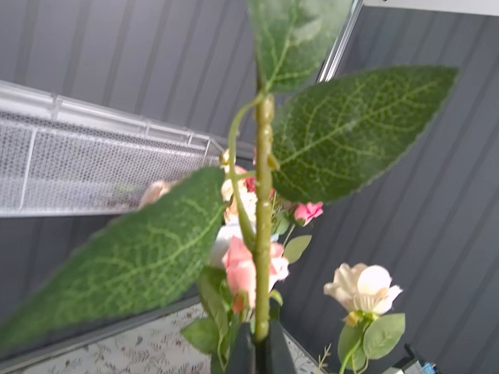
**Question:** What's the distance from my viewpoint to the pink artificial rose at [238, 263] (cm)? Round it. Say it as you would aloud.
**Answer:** twenty-four centimetres

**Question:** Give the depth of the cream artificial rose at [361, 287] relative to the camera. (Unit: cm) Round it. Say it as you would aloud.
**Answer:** thirty-four centimetres

